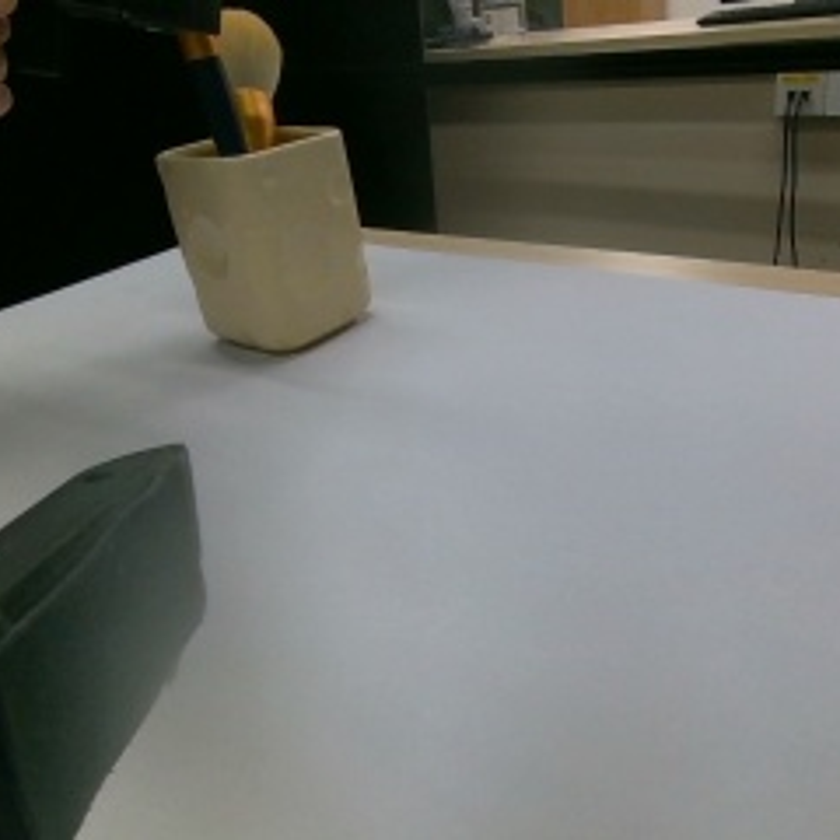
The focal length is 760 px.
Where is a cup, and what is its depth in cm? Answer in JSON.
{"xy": [267, 218], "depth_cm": 38.7}
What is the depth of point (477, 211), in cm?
179.0
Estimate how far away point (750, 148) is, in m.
1.422
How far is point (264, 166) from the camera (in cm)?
37.7
